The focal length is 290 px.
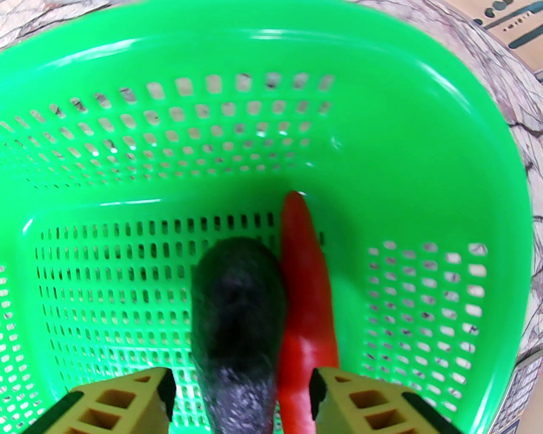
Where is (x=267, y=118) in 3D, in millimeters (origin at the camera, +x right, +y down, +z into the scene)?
(7, -33, 87)

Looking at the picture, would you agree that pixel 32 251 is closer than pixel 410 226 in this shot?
No

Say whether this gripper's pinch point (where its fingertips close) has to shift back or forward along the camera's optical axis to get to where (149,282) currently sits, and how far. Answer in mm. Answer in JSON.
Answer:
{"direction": "forward", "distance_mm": 49}

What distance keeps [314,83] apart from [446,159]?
0.05m

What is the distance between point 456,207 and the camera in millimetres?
75

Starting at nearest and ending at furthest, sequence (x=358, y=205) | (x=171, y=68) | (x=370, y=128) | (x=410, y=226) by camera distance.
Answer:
(x=171, y=68) → (x=370, y=128) → (x=410, y=226) → (x=358, y=205)

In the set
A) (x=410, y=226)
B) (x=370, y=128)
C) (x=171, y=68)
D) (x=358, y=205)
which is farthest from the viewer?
(x=358, y=205)

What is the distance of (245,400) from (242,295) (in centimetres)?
4.4

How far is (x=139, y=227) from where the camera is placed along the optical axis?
140mm

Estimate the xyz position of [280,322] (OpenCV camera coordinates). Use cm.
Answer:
(1.4, 3.9, 10.4)

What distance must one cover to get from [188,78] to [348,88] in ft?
0.14

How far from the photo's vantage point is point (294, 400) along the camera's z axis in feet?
0.37

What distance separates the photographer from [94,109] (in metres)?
0.07

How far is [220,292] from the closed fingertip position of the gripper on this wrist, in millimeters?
27

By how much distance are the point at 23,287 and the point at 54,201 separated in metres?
0.06

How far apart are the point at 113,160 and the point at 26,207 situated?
0.243ft

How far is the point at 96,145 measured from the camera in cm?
9.0

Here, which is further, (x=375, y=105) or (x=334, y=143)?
(x=334, y=143)

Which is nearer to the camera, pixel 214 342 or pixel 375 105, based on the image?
pixel 375 105

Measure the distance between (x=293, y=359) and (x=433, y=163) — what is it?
9.7 cm

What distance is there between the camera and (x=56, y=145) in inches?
3.24

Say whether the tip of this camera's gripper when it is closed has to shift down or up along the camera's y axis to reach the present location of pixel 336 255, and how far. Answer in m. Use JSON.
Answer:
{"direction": "up", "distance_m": 0.030}

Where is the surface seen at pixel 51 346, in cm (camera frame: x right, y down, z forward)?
(-12.3, 8.1, 13.4)

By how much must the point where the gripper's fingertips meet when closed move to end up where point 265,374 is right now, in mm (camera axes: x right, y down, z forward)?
(6, 11, 8)

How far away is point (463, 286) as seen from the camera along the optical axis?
3.03 inches

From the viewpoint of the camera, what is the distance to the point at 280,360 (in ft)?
0.38

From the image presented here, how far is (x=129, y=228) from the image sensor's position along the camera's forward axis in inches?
5.54
